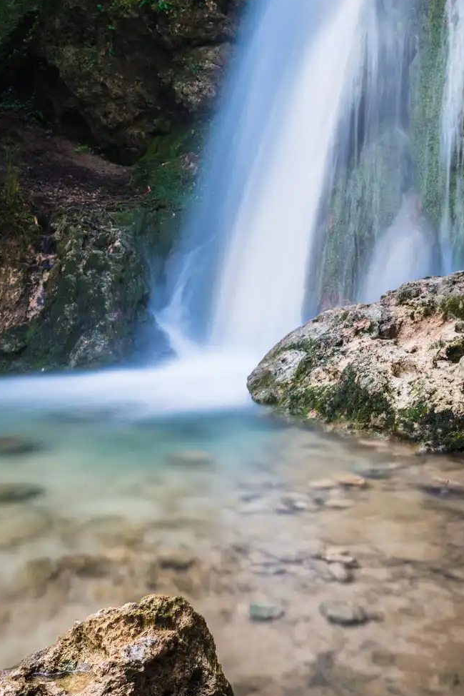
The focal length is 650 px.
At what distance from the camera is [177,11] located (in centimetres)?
1154

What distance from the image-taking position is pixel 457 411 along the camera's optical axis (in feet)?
13.2

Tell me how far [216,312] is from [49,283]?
2.46 m

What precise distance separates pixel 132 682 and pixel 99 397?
4747 millimetres

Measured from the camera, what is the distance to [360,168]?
29.4 feet

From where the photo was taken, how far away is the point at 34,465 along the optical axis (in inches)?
158

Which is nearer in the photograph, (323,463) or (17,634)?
(17,634)

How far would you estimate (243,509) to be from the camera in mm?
3165

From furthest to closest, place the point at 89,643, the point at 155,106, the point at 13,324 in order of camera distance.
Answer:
the point at 155,106, the point at 13,324, the point at 89,643

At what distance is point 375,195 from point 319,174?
3.49 ft

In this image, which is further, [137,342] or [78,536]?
[137,342]

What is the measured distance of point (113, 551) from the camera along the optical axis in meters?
2.69

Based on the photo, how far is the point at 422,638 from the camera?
6.59ft

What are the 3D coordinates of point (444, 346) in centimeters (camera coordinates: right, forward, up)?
(146, 453, 2)

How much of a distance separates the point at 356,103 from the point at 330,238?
6.93 ft

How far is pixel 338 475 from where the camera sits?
3.58 metres

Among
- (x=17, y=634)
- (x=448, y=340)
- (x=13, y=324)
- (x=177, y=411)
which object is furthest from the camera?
(x=13, y=324)

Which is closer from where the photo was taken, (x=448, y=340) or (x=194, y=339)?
(x=448, y=340)

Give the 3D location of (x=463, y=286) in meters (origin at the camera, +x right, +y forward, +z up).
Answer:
(1.76, 4.98, 0.47)

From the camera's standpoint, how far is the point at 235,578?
2456 millimetres

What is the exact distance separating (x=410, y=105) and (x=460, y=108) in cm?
73

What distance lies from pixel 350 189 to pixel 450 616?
7.50 meters

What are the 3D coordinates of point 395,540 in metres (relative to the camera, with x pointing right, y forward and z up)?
(0.67, 2.72, -0.79)
